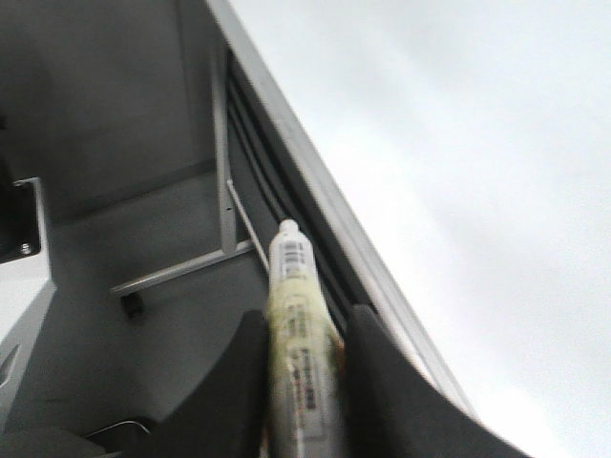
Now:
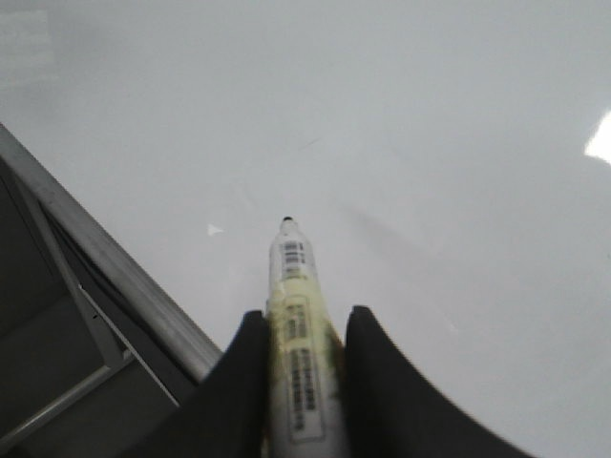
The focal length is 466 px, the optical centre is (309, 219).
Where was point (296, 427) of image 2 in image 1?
moved
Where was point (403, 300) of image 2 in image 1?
out of view
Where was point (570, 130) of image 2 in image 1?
out of view
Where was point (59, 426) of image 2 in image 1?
[172, 286]
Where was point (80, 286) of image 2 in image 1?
[229, 182]
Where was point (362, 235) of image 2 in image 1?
out of view
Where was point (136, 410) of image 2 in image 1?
[236, 295]
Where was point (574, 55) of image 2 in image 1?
out of view
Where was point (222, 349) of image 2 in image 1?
[429, 332]
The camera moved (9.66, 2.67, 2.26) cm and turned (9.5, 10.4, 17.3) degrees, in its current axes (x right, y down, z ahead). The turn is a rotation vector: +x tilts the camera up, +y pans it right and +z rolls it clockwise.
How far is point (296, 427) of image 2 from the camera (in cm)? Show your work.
Match in image 1: it moved, so can't triangulate
Estimated depth ≈ 8.1 cm
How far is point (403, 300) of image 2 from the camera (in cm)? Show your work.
Match in image 1: out of view, so can't triangulate
Estimated depth ≈ 23.3 cm
